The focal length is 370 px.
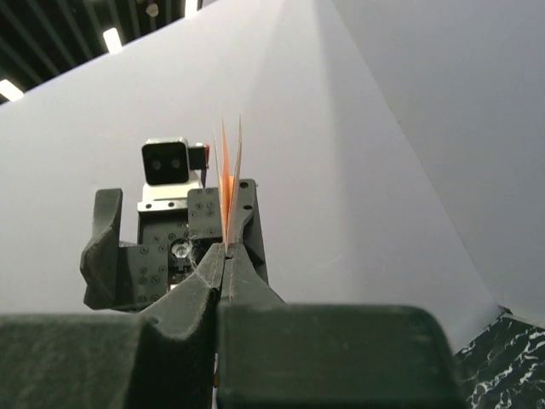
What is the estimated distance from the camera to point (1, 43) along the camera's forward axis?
2.257 metres

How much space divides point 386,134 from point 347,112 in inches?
4.27

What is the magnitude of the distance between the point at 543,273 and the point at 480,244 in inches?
5.40

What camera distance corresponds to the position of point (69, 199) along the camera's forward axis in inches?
27.99

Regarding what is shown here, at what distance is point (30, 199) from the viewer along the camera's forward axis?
69.3cm

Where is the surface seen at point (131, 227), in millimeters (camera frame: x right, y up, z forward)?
(-290, -46, 738)

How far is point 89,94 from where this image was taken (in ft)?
2.385

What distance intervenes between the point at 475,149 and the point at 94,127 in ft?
2.500

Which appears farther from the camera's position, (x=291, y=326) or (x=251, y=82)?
(x=251, y=82)

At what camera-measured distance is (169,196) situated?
342mm

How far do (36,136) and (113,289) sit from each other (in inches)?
23.59

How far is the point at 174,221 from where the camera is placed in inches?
13.07

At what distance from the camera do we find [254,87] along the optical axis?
0.807m

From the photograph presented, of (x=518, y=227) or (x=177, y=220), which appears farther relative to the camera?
(x=518, y=227)

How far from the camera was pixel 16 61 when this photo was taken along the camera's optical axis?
249.8cm

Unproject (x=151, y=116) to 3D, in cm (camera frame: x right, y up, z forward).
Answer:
(-25.3, 18.4, 75.4)

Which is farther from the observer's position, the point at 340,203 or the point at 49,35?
the point at 49,35
